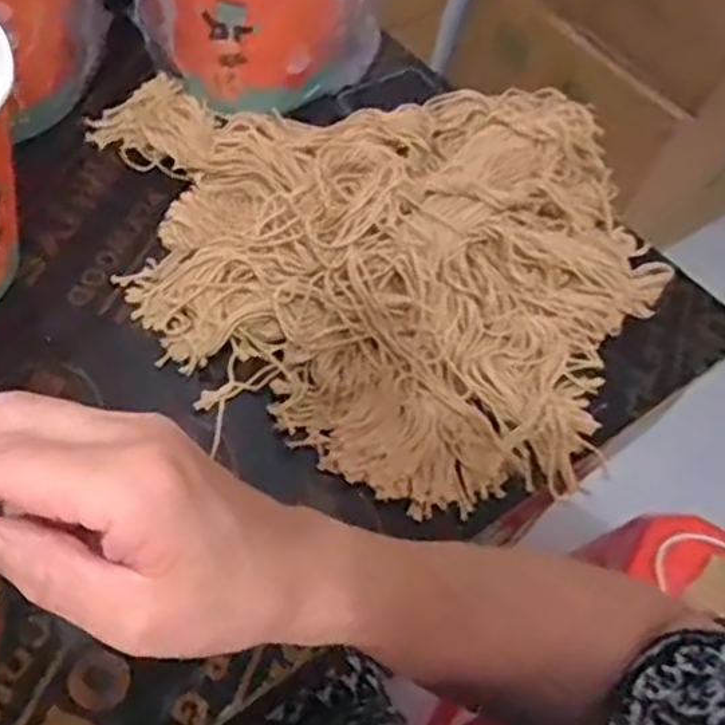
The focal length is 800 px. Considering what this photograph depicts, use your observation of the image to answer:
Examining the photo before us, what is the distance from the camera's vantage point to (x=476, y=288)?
18.59 inches

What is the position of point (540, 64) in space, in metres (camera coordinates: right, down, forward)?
(0.297, -0.514, 1.470)

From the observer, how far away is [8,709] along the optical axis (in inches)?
13.06

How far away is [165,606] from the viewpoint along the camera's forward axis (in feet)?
0.770

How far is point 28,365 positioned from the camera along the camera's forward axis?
44.5cm

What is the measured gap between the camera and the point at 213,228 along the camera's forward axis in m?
0.498

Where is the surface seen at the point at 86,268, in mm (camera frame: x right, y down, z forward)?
(-173, -59, 482)

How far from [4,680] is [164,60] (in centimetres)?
44.0

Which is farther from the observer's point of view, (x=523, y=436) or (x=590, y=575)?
(x=523, y=436)

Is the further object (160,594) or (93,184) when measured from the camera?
(93,184)

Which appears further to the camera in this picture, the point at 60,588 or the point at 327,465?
the point at 327,465

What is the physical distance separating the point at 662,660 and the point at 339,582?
15.2cm

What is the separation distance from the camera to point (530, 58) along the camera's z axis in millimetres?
1468

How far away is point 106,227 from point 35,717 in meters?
0.301

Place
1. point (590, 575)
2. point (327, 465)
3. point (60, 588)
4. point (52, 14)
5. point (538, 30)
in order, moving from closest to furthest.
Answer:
point (60, 588), point (590, 575), point (327, 465), point (52, 14), point (538, 30)

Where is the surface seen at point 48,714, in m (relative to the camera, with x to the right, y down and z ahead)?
(-0.138, 0.156, 0.333)

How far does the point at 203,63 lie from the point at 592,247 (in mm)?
291

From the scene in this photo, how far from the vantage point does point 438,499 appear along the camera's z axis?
1.427 ft

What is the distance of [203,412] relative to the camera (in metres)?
0.441

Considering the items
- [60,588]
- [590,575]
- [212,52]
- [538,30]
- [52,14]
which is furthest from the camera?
[538,30]

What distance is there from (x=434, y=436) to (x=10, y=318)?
25.6 cm

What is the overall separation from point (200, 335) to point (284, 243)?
0.074 metres

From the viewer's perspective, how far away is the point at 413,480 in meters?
0.431
